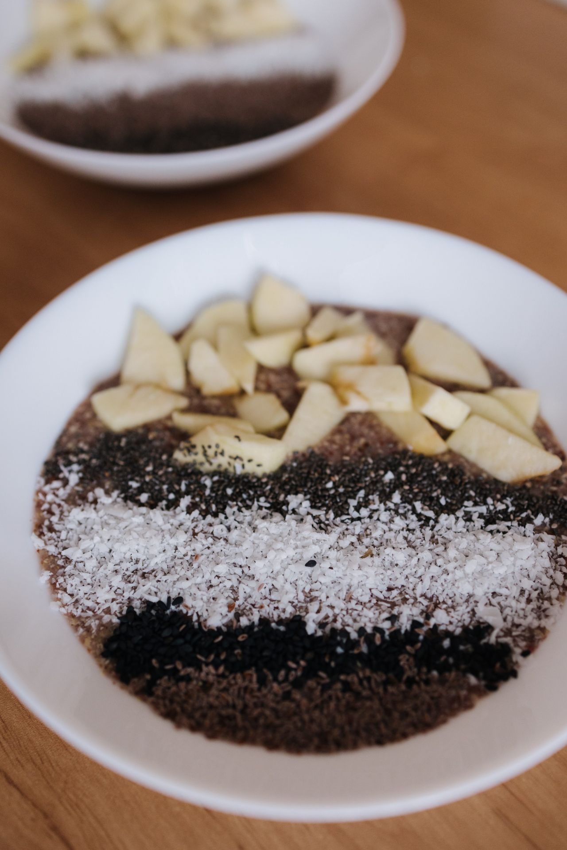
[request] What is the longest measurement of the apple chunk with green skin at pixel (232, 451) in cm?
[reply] about 3.5 cm
